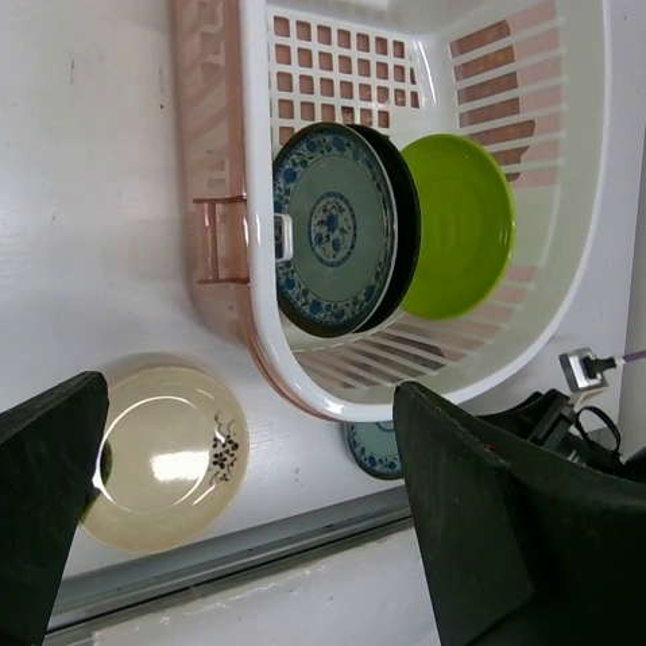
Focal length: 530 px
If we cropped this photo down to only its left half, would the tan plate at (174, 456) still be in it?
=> yes
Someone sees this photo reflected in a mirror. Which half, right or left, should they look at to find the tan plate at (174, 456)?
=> right
